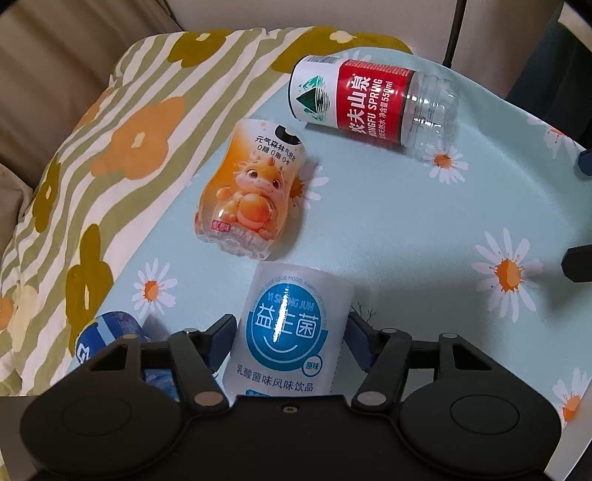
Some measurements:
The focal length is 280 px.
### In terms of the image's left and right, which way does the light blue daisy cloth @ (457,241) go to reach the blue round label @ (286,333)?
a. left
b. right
a.

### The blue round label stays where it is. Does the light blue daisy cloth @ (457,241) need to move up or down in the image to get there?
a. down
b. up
a.

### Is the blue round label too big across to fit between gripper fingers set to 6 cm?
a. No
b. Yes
a.

